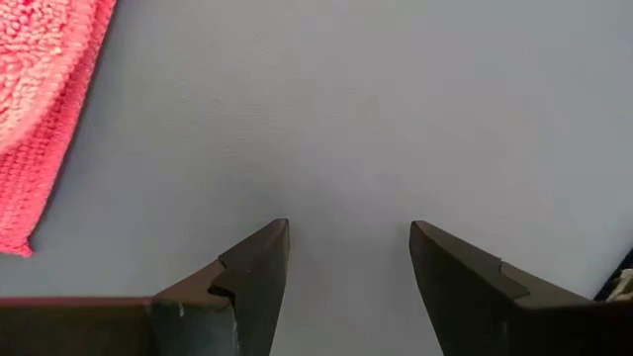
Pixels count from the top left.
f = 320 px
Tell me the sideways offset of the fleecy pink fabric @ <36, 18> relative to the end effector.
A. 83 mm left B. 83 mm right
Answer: A.
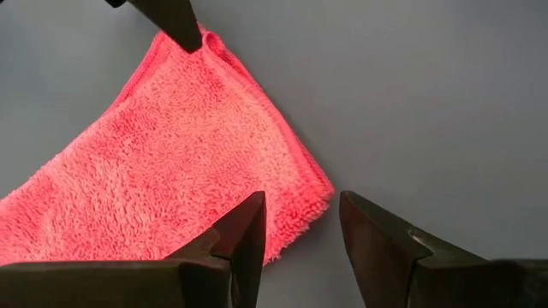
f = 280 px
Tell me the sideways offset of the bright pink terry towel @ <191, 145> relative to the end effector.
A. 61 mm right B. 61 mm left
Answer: B.
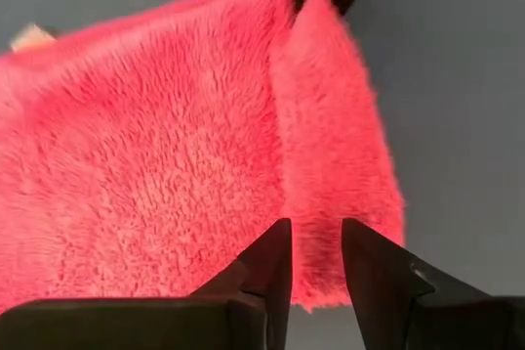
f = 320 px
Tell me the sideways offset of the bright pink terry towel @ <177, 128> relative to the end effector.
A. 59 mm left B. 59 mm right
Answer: A.
